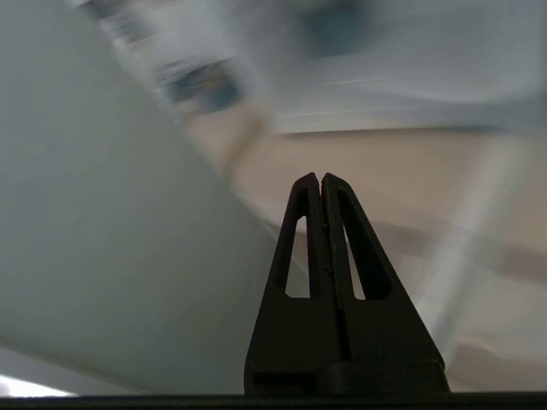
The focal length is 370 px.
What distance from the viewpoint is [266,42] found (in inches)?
22.64

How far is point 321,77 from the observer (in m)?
0.624

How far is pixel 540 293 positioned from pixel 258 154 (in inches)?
18.44

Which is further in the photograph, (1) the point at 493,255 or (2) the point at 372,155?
(2) the point at 372,155

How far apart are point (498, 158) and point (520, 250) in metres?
0.121

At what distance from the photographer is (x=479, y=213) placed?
399mm

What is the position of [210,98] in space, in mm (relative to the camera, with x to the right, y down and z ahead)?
(-135, -230, 814)

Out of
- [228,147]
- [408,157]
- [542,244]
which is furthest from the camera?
[228,147]

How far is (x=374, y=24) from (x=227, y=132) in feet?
1.137

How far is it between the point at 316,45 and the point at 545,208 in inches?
17.30

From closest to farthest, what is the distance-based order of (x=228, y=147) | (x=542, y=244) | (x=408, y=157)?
(x=542, y=244), (x=408, y=157), (x=228, y=147)

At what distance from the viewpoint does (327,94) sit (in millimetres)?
585

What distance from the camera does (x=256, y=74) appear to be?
1.855 feet

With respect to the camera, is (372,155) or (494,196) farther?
(372,155)

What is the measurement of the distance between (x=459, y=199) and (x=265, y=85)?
13.04 inches

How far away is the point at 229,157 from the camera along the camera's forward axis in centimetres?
69.6

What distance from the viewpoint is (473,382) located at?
0.330 meters

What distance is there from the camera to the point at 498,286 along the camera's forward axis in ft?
1.164

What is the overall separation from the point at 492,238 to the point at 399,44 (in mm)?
343

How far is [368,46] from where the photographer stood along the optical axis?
602mm

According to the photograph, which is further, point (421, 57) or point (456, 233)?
point (421, 57)

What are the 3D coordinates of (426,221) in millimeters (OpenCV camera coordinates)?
(178, 19, 427)

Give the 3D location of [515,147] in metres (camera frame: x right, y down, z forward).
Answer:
(0.282, -0.067, 0.421)
